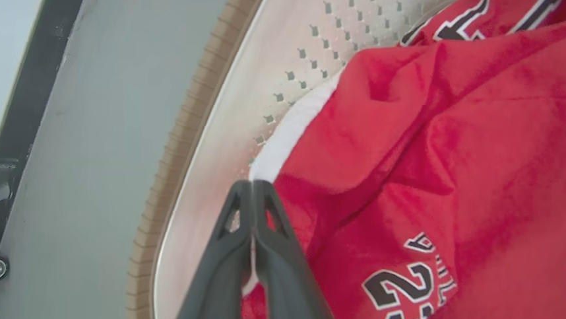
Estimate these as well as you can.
closest to lens, the surface at [257, 98] or the surface at [77, 9] ... the surface at [257, 98]
closer to viewer the surface at [107, 188] vs the surface at [429, 96] ... the surface at [429, 96]
the clothing near [497, 146] → the surface at [82, 103] length ... 0.460m
estimated 3D distance, the surface at [107, 188] to the surface at [257, 98] ... 0.316m
the surface at [82, 103] observed depth ... 0.415m
further back: the clothing near [497, 146] or the surface at [97, 231] ... the surface at [97, 231]
real distance the surface at [429, 96] to the surface at [97, 231] ... 0.396m
distance from the surface at [77, 9] to the surface at [196, 238] ... 0.446m
